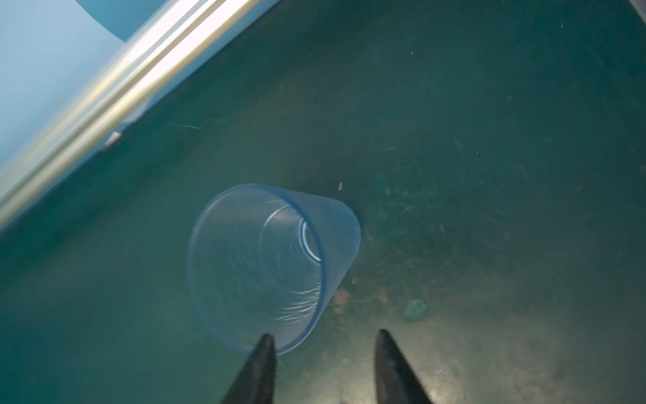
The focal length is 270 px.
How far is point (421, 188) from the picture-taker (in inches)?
9.52

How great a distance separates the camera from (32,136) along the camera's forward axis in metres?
0.317

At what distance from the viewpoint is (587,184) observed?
0.207 m

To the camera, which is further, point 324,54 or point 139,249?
point 139,249

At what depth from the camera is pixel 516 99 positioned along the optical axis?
0.721ft

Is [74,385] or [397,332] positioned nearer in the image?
[397,332]

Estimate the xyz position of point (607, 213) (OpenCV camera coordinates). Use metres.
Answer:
(0.210, 0.008, 0.203)

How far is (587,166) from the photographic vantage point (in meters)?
0.207

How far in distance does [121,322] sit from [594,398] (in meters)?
0.502

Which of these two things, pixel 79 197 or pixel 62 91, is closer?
pixel 62 91

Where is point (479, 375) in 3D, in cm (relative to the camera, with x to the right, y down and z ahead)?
(13.1, 13.6, 22.9)

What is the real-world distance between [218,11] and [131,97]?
0.123m

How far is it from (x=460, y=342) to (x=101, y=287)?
452 millimetres

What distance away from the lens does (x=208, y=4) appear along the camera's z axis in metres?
0.222

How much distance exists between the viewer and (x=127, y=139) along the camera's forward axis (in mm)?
354

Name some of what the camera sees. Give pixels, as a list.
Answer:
- blue glass (262, 264)

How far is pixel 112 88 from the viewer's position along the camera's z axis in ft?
0.841

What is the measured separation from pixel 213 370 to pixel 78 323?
0.799 ft
